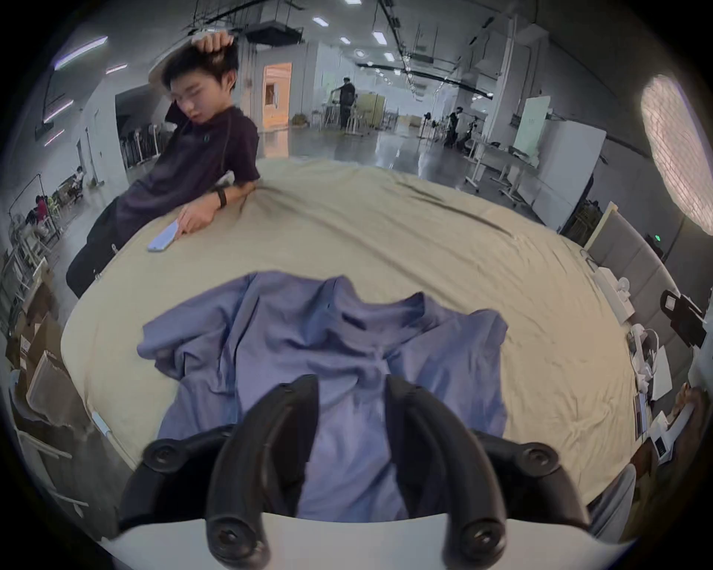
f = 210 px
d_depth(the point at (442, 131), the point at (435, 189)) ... 415.1 cm.
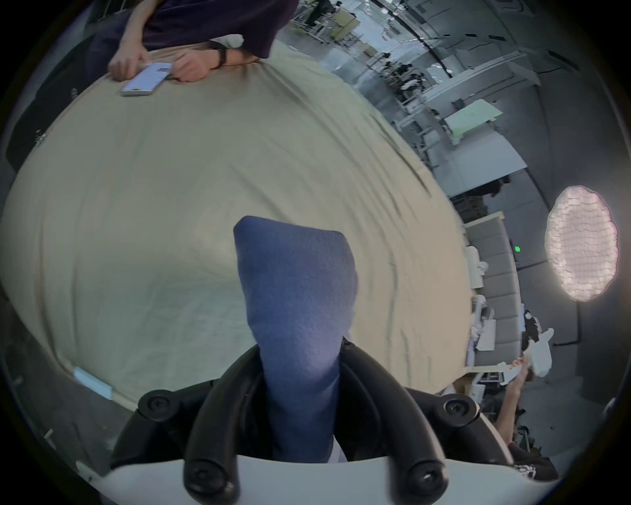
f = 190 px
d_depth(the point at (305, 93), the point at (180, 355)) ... 26.4 cm.
